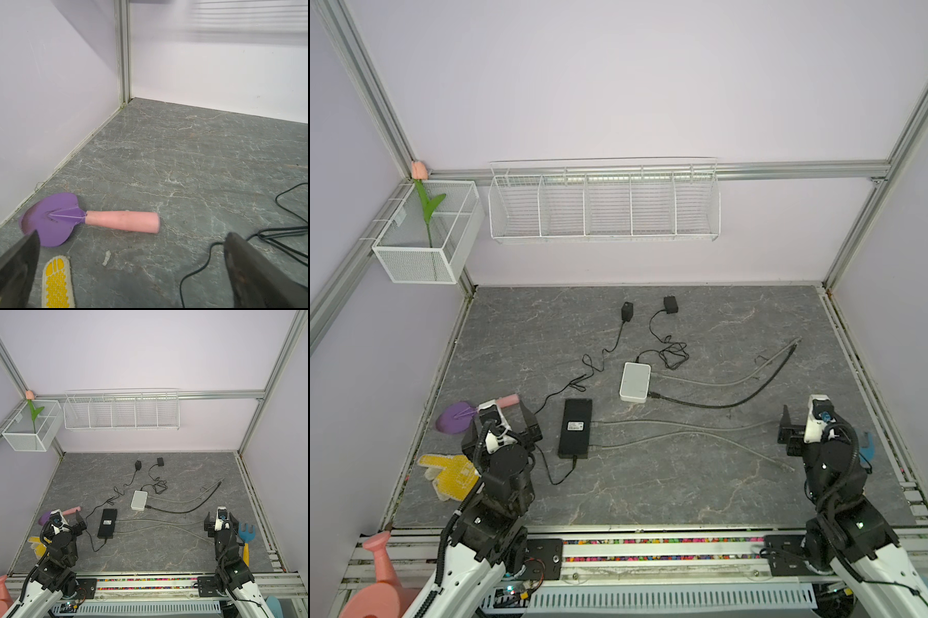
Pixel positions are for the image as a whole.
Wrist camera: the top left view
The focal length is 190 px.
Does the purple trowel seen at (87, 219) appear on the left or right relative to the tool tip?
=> left
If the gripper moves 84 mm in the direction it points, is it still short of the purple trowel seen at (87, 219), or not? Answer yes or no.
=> yes
